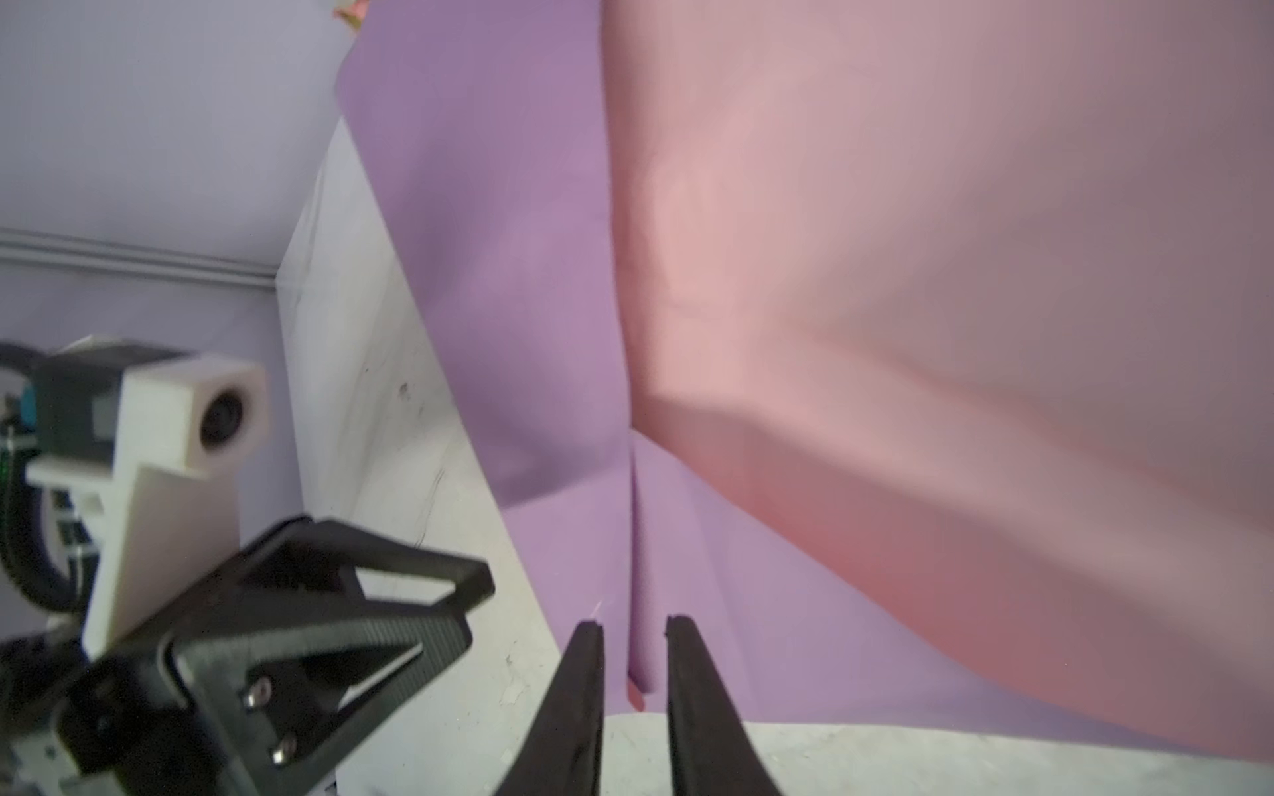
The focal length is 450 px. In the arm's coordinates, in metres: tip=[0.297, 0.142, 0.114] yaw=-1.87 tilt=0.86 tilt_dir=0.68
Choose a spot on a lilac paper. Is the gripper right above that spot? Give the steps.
Lilac paper: at (471, 81)
Going straight down, the gripper lands at: (804, 527)
Gap right in the image: about -0.166 m
Gap up in the image: about 0.201 m
Image right, in the arm's axes = (cos(yaw), sin(yaw)) = (cos(-1.87), sin(-1.87)) = (-0.295, -0.956)
Image up, in the arm's axes = (-sin(yaw), cos(yaw)) = (0.956, -0.295)
Move = gap right * image right + gap up * image up = -0.166 * (-0.295, -0.956) + 0.201 * (0.956, -0.295) = (0.241, 0.099) m
Target = tip + move = (0.297, 0.142) + (0.241, 0.099) = (0.538, 0.241) m
Distance to move = sqrt(0.241^2 + 0.099^2) = 0.261 m
Lined up (within 0.02 m)? 0.261 >= 0.02, so no
